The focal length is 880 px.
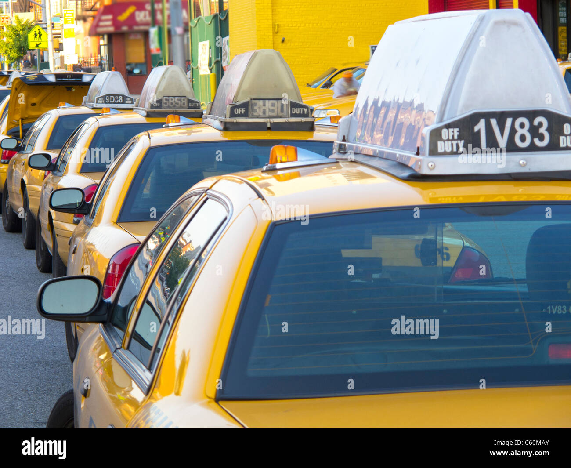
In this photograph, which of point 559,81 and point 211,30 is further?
point 211,30

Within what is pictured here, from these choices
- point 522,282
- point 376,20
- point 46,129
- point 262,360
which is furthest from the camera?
point 376,20

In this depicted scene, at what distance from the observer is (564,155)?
2.53m

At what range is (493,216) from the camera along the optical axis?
237 centimetres

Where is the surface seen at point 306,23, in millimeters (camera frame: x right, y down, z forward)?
(569, -5725, 23969)

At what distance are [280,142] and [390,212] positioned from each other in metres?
3.21

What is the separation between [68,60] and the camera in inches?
249

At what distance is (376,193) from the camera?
7.79 ft

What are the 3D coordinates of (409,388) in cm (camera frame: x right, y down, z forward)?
(30, 37, 210)

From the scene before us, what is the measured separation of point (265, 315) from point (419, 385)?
0.41 m

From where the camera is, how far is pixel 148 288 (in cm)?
296

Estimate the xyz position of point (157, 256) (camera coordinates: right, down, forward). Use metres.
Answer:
(-0.45, 0.08, 3.11)

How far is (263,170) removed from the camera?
285cm

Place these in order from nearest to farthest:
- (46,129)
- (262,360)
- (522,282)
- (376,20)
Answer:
(262,360)
(522,282)
(46,129)
(376,20)

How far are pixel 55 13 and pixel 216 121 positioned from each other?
1800 mm

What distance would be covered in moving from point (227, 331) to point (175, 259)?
74 centimetres

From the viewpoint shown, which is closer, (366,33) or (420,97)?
(420,97)

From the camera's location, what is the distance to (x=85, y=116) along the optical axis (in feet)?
35.0

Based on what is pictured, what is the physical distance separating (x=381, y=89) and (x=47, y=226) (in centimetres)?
592

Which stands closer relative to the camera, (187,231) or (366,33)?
(187,231)

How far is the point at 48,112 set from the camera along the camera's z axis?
1111cm

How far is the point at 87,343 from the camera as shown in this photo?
3.43 metres
